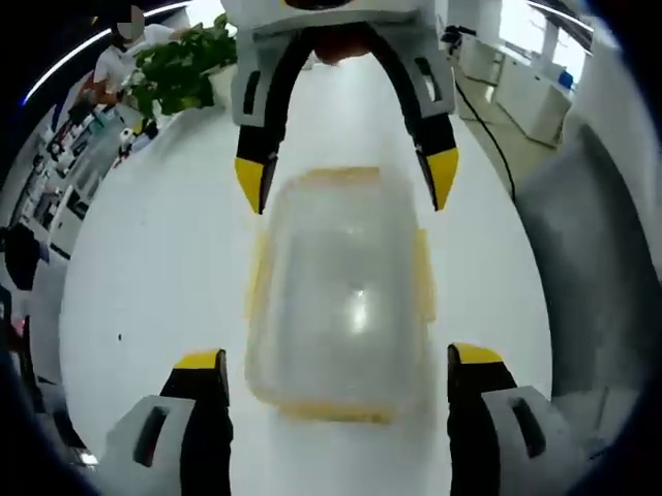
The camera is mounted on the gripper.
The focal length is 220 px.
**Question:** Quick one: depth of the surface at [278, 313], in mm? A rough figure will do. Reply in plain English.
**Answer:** That's 198 mm.

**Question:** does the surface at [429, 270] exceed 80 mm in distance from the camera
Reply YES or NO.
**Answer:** YES

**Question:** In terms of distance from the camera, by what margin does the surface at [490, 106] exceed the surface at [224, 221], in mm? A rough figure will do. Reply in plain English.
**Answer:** It's 1404 mm farther away.

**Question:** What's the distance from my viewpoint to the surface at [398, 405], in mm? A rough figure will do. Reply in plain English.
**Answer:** Roughly 150 mm from the viewpoint.

